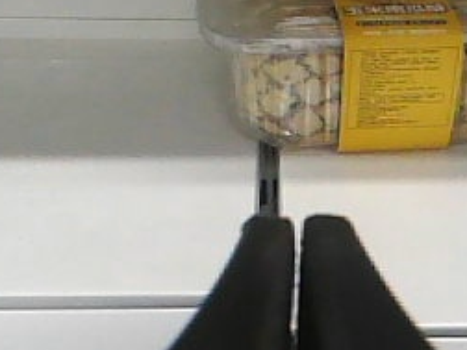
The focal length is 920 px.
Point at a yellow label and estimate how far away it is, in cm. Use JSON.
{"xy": [401, 28], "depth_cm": 54.7}
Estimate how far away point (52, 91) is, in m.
0.680
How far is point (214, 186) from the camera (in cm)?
56.2
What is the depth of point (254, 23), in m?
0.575
